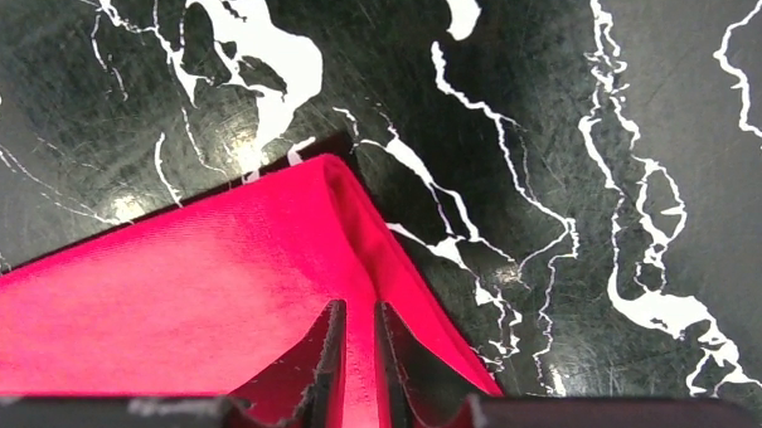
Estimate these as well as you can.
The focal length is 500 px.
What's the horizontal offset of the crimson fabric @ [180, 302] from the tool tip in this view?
6.2cm to the left
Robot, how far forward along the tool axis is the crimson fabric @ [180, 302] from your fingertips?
1.4cm
